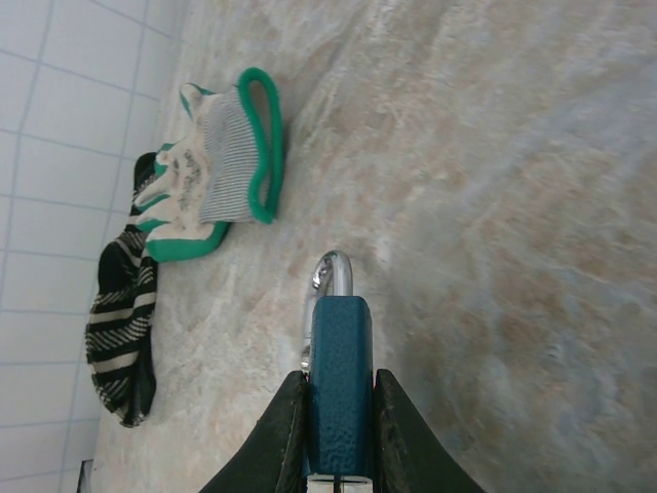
> Is the point at column 136, row 262 set back farther from the camera than the bench at column 513, row 205?
yes
> Is the blue padlock at column 341, row 340 set back farther from the camera than the black-and-white striped sock at column 118, row 329?
no
> Is the white glove at column 221, row 165 set back farther from the camera than the point at column 27, row 52?
no
> Is the point at column 633, row 251 set back farther from the camera than the point at column 194, row 368?
no
> Is the point at column 321, row 427 set back farther from the camera than the point at column 466, row 172?
no
> Check whether the distance from the camera to the point at column 396, row 172 exceeds 7 cm.
yes
> Straight-line distance, the point at column 194, row 368 to the black-and-white striped sock at column 118, row 329 (centimetres)? A rough figure will do.
14 cm
